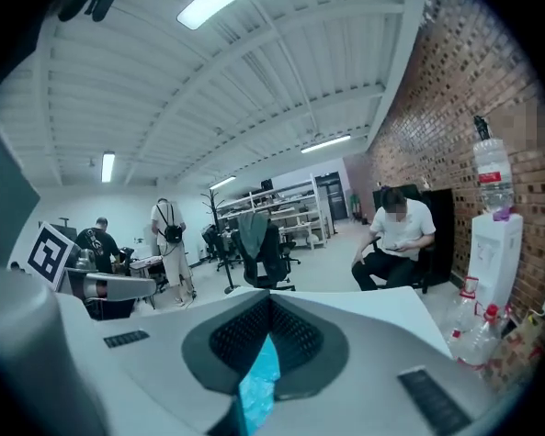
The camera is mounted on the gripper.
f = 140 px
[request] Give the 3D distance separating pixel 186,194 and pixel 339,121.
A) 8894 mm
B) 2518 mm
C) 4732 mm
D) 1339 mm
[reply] C) 4732 mm
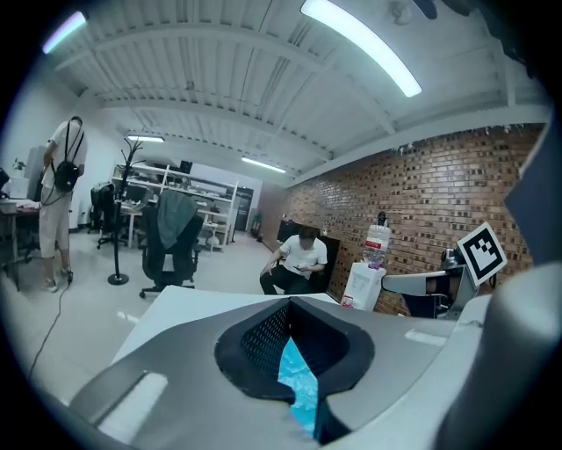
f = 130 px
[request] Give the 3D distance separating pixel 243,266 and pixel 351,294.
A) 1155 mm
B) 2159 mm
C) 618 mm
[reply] B) 2159 mm
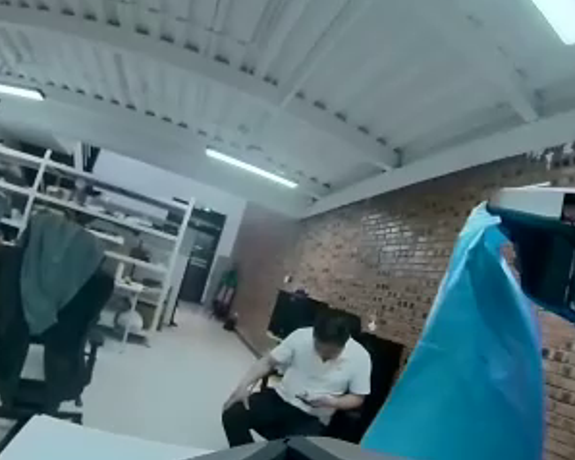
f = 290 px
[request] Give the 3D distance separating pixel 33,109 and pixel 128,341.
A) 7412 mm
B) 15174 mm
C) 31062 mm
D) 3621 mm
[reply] D) 3621 mm
